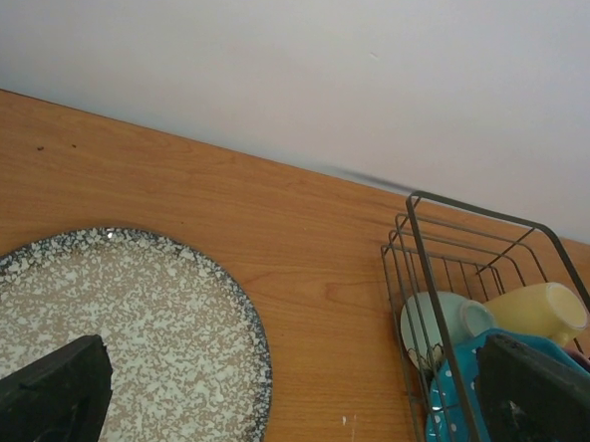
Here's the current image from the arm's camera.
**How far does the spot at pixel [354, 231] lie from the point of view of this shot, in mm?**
552

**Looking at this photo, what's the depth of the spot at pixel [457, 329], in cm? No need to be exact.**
42

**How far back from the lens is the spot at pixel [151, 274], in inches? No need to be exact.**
15

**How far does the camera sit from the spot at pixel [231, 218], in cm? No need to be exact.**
48

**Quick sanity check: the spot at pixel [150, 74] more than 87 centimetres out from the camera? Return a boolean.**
false

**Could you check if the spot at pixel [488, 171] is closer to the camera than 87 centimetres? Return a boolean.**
true

